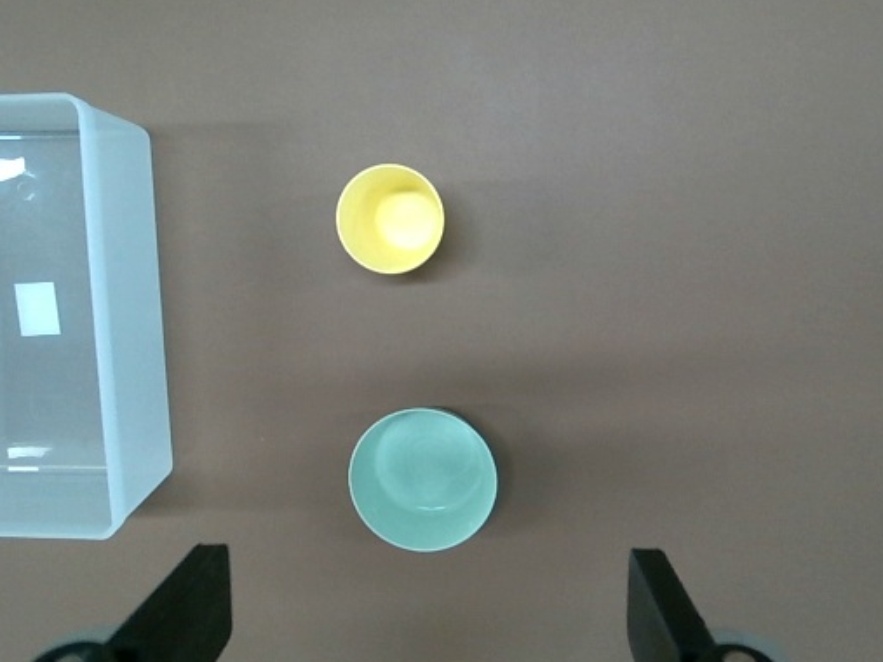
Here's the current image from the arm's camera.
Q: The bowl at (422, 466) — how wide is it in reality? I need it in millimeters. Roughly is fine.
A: 124mm
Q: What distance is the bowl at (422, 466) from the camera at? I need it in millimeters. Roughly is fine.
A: 591mm
